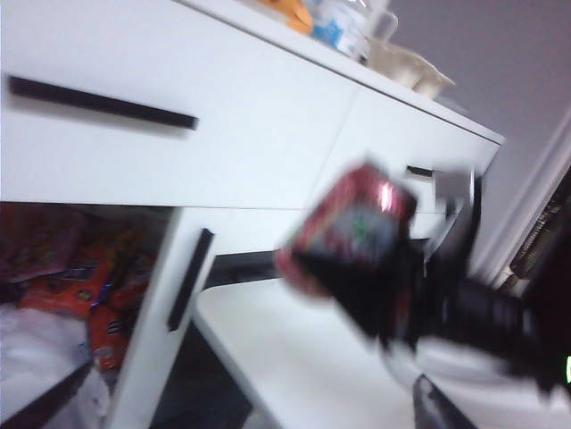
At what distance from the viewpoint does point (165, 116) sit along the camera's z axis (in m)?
0.356

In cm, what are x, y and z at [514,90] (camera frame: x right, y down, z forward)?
(50.1, -28.3, 92.3)

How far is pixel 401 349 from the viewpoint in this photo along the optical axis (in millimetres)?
245

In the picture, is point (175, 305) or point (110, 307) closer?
point (175, 305)

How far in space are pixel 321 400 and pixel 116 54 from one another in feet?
1.242

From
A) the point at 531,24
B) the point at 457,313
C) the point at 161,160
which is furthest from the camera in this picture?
the point at 531,24

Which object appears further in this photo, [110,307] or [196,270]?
[110,307]

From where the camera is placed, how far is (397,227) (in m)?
0.267

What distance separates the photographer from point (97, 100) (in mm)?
314

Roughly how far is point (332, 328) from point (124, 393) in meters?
0.292

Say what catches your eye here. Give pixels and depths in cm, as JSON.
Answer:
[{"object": "can", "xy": [352, 224], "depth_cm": 27.1}, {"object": "table", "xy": [303, 358], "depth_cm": 47.6}]

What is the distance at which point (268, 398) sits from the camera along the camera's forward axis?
403 millimetres

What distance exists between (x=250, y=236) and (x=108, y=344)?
34.3cm

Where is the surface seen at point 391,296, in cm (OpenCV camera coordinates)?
(6.2, 5.1, 25.5)

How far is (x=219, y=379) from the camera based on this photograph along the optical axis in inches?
27.24

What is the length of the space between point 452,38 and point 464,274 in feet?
2.984

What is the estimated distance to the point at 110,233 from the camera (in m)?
0.817

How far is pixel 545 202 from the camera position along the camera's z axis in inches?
37.18
